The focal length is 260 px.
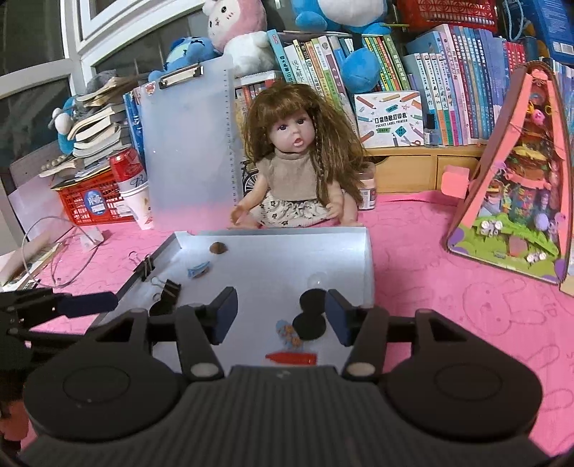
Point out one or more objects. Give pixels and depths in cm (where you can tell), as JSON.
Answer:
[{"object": "doll", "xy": [297, 158], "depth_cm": 39.2}, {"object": "paper cup", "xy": [140, 207], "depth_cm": 50.5}, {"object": "brown disc", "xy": [217, 247], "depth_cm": 38.5}, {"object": "blue clip", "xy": [198, 269], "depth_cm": 34.6}, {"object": "pink toy house", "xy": [520, 172]}, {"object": "clear clipboard", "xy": [189, 143]}]

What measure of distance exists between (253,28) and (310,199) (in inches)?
15.27

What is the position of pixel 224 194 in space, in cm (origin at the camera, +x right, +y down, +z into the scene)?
(-10.3, -5.9, 45.8)

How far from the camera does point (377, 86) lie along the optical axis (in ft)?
1.377

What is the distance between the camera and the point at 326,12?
36.1 cm

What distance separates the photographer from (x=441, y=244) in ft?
1.050

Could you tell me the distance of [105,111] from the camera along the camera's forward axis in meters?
0.456

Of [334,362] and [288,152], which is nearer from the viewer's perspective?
[334,362]

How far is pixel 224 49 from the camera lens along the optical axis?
47.8 cm

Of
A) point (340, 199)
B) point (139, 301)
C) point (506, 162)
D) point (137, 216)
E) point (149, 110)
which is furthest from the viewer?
point (137, 216)

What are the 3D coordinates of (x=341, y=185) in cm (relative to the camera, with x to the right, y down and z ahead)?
(8.7, -6.5, 39.3)

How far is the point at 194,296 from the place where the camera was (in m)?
0.315

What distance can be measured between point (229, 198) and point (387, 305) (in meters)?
0.313

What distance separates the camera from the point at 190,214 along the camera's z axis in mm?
488

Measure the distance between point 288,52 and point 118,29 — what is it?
0.641 m

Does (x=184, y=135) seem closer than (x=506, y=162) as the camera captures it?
No

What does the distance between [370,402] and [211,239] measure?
376 mm

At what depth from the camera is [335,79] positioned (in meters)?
0.433
